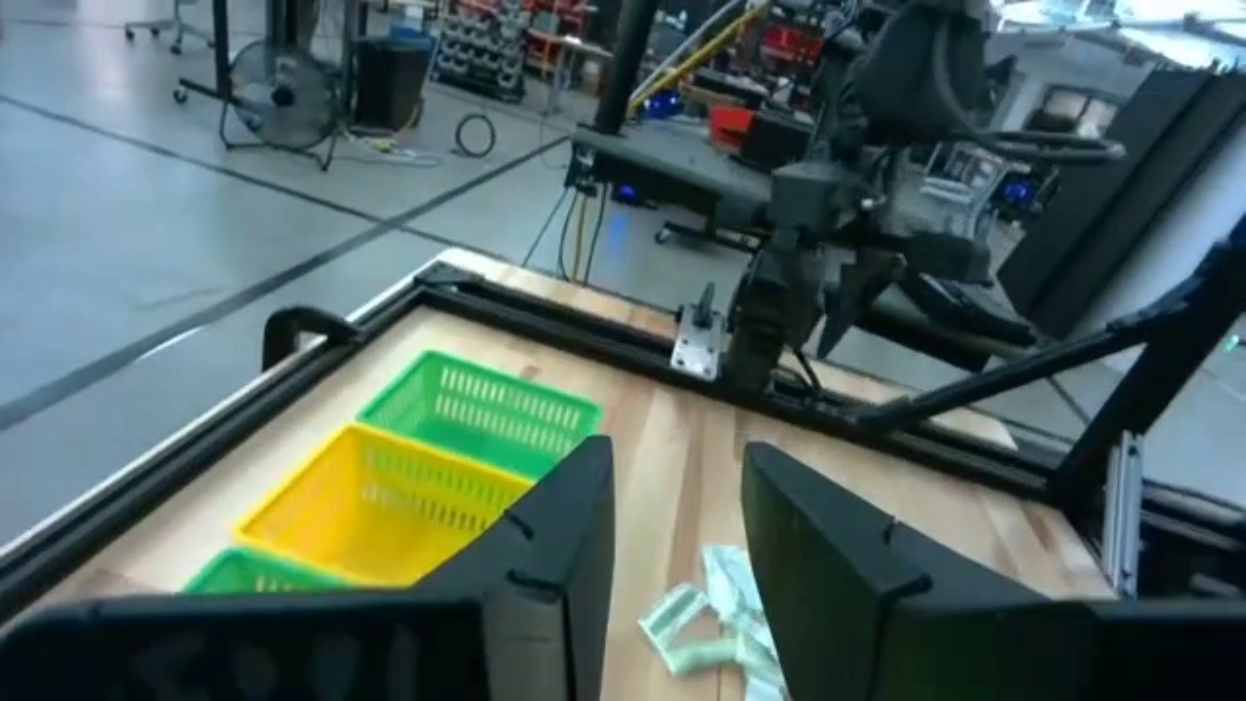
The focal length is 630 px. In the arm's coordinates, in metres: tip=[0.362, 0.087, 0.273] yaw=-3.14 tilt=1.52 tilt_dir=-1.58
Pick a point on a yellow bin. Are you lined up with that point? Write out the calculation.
Yellow bin: pixel (386, 503)
Where the gripper would land if lowered straight down: below the picture
Offset right in the picture ≈ -0.123 m
Offset up in the picture ≈ 0.256 m
Picture right, in the arm's axes = (cos(yaw), sin(yaw)) = (cos(-3.14), sin(-3.14)) = (-1.000, -0.002)
Picture up, in the arm's axes = (-sin(yaw), cos(yaw)) = (0.002, -1.000)
Move = offset right * picture right + offset up * picture up = -0.123 * (-1.000, -0.002) + 0.256 * (0.002, -1.000) = (0.124, -0.256) m
Target = tip + move = (0.362, 0.087) + (0.124, -0.256) = (0.486, -0.169) m
Length of the move = sqrt(0.124^2 + (-0.256)^2) = 0.284 m
Lined up (within 0.02 m)? 0.284 >= 0.02, so no
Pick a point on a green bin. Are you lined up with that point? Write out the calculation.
Green bin: pixel (487, 415)
Where the gripper would land if lowered straight down: below the picture
Offset right in the picture ≈ -0.079 m
Offset up in the picture ≈ 0.363 m
Picture right, in the arm's axes = (cos(yaw), sin(yaw)) = (cos(-3.14), sin(-3.14)) = (-1.000, -0.002)
Picture up, in the arm's axes = (-sin(yaw), cos(yaw)) = (0.002, -1.000)
Move = offset right * picture right + offset up * picture up = -0.079 * (-1.000, -0.002) + 0.363 * (0.002, -1.000) = (0.080, -0.363) m
Target = tip + move = (0.362, 0.087) + (0.080, -0.363) = (0.442, -0.276) m
Length of the move = sqrt(0.080^2 + (-0.363)^2) = 0.372 m
Lined up (within 0.02 m)? 0.372 >= 0.02, so no
